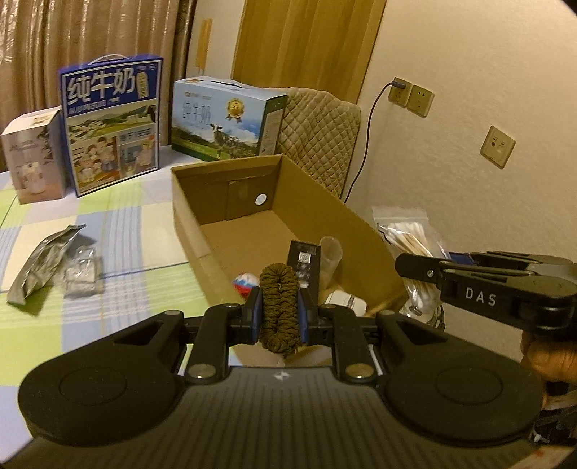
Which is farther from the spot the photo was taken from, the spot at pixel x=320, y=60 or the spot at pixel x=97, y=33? the spot at pixel x=97, y=33
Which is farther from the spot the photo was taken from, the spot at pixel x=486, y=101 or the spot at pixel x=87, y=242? the spot at pixel x=486, y=101
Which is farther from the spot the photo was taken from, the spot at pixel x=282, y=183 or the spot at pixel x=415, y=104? the spot at pixel x=415, y=104
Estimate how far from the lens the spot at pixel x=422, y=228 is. 0.217 m
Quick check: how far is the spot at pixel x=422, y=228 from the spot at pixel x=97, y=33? 1.640 m
